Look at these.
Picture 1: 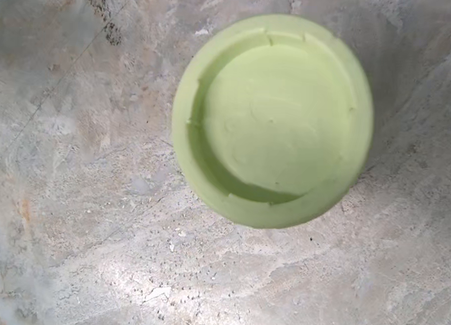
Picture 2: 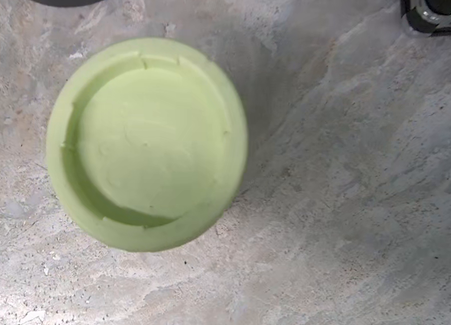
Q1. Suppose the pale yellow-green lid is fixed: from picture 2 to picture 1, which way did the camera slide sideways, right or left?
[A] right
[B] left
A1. B

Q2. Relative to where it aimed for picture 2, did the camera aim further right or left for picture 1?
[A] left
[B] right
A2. A

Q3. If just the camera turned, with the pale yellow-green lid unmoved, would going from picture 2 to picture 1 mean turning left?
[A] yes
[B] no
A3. A

